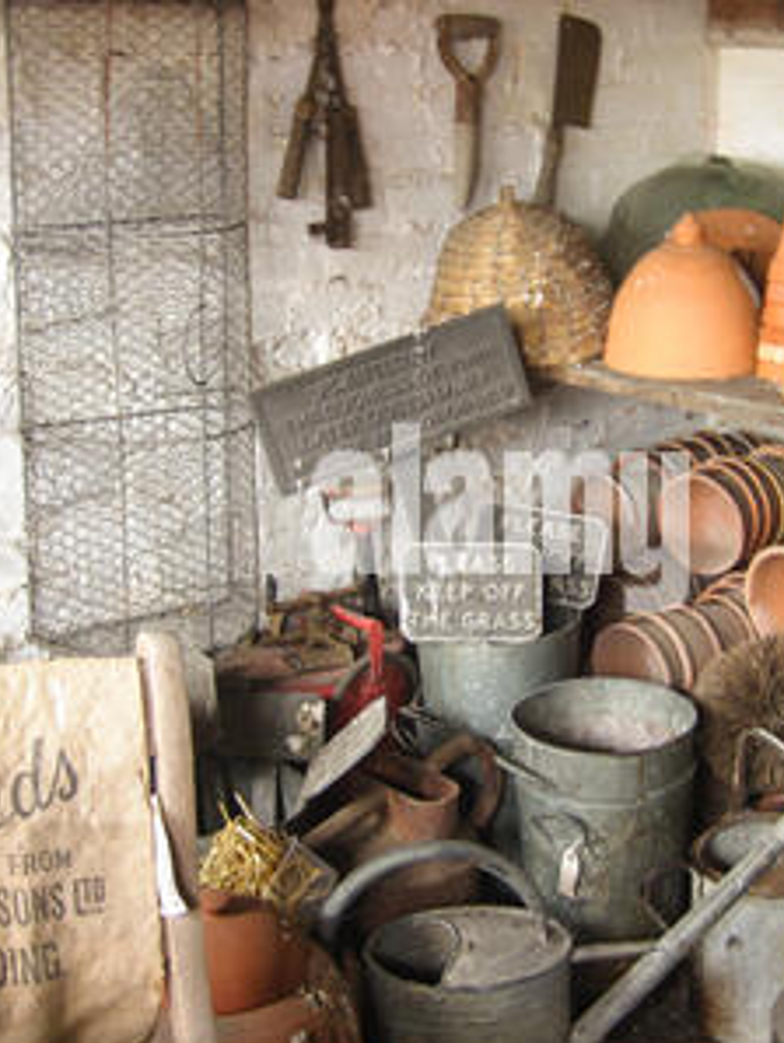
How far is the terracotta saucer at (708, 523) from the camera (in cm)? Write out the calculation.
Endpoints: (702, 468), (702, 577)
Real span ≈ 27.6 cm
Span in pixels = 577 - 468 = 109 px
Focal length ≈ 1470 px
Depth = focal length × real span / span in pixels = 1470 × 27.6 / 109 = 372.2 cm
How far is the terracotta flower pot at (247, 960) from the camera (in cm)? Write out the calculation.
Endpoints: (240, 896), (240, 1013)
Real span ≈ 18.9 cm
Span in pixels = 1013 - 896 = 117 px
Depth = focal length × real span / span in pixels = 1470 × 18.9 / 117 = 237.5 cm
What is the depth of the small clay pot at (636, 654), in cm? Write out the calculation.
Endpoints: (588, 670), (672, 670)
Real span ≈ 20.6 cm
Span in pixels = 672 - 588 = 84 px
Depth = focal length × real span / span in pixels = 1470 × 20.6 / 84 = 360.5 cm
